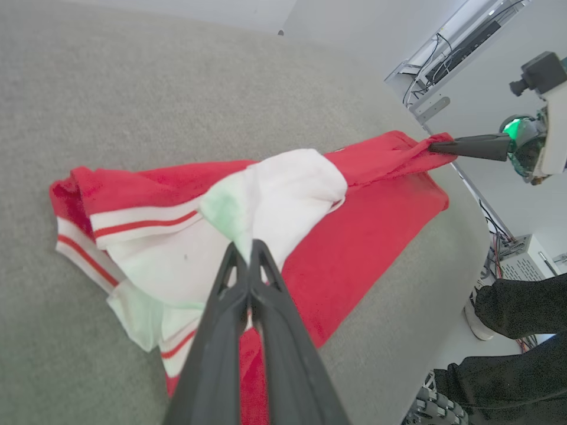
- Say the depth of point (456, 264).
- 44.2 centimetres.
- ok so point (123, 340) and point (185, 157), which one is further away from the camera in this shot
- Point (185, 157).
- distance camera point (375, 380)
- 25.9 centimetres.
